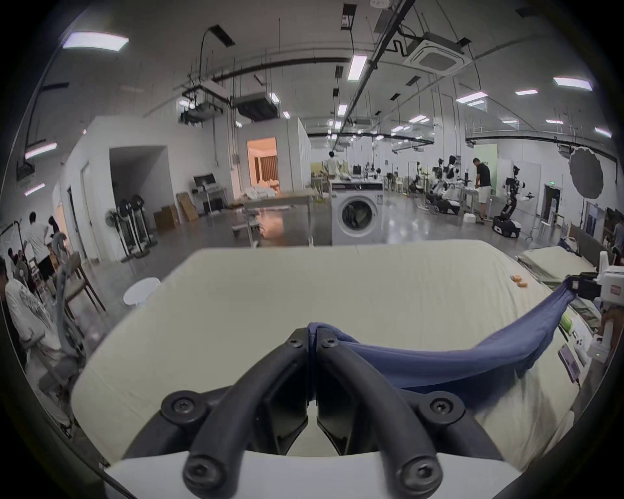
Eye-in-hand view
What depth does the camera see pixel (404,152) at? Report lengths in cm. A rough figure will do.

657 centimeters

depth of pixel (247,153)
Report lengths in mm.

6002 millimeters

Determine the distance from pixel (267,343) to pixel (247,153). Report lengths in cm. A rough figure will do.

713 centimeters

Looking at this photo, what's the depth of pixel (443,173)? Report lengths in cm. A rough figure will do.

406 centimeters

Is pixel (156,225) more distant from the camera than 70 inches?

Yes

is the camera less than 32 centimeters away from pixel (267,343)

No

